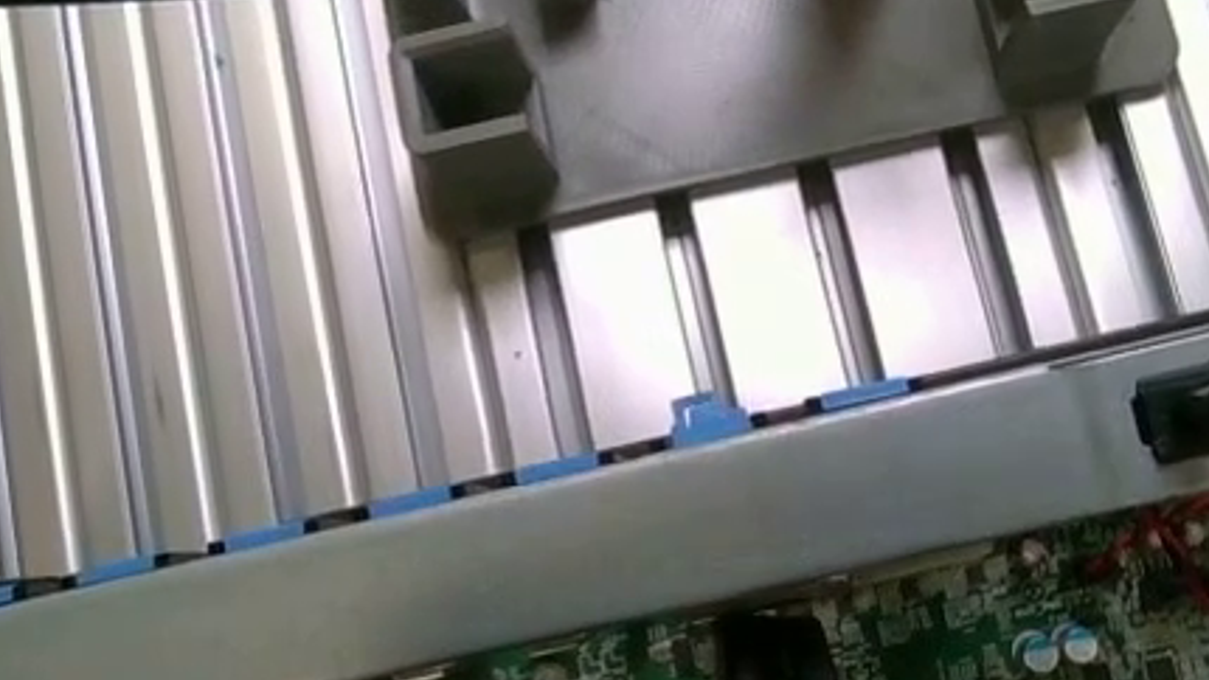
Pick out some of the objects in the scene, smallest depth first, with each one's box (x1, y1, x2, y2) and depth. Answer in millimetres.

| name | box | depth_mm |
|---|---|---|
| silver metal bar | [1029, 112, 1161, 332] | 293 |
| silver metal bar | [832, 143, 995, 377] | 295 |
| silver metal bar | [692, 177, 846, 410] | 298 |
| silver metal bar | [976, 129, 1082, 348] | 298 |
| silver metal bar | [551, 208, 694, 450] | 300 |
| silver metal bar | [467, 236, 560, 472] | 303 |

